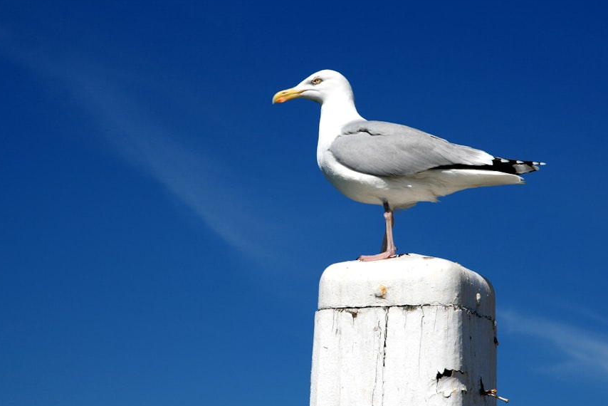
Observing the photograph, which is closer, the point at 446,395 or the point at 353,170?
the point at 446,395

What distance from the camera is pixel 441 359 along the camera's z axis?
16.3ft

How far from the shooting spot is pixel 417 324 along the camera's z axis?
5046 millimetres

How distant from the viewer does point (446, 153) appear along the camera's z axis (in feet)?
21.2

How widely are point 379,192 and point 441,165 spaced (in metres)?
0.60

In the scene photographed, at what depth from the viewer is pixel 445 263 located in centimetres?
520

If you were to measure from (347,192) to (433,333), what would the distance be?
201cm

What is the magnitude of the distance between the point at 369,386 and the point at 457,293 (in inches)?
35.7

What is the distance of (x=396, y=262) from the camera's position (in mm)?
5311

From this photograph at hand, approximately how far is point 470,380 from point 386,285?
907mm

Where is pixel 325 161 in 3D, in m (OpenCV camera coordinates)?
(0.20, -0.39, 6.75)

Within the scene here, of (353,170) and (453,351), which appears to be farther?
(353,170)

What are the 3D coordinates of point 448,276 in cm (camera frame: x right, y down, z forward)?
(104, 53, 512)

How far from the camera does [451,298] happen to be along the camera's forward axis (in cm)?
509

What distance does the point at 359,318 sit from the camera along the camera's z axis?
523 cm

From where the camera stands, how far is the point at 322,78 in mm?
7504

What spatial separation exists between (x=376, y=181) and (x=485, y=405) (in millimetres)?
2118

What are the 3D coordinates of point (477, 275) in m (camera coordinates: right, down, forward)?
(1.35, 0.56, 5.59)

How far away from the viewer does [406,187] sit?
646 cm

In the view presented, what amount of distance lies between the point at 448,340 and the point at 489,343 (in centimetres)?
82
